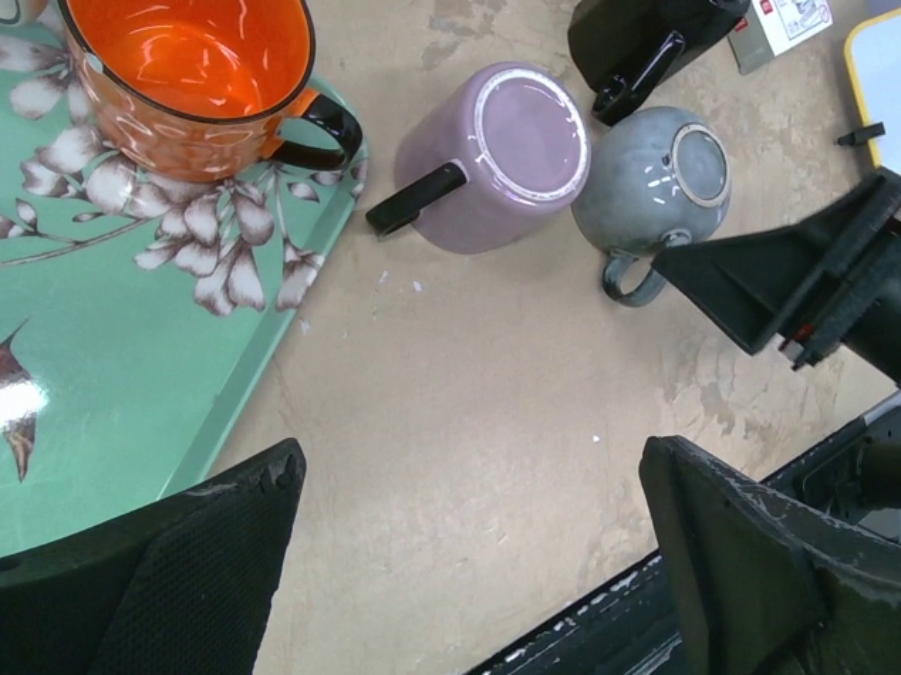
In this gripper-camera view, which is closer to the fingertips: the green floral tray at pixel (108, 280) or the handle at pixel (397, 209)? the handle
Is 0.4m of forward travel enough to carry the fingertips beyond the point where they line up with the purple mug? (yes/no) yes
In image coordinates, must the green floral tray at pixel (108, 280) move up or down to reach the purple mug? up
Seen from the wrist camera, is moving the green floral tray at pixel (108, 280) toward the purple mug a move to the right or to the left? right
